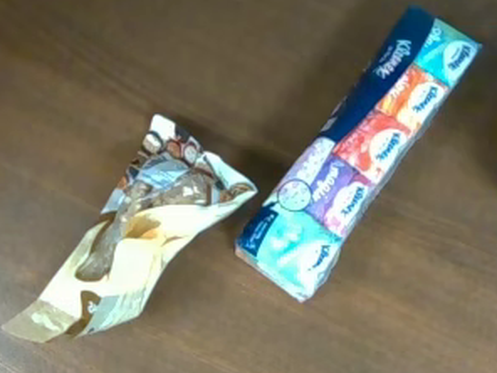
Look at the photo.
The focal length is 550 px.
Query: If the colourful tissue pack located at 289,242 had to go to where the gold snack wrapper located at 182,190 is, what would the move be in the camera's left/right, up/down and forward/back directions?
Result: 3.3 inches to the left, then 1.6 inches up, then 0.5 inches forward
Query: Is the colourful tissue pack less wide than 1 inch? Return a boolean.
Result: False
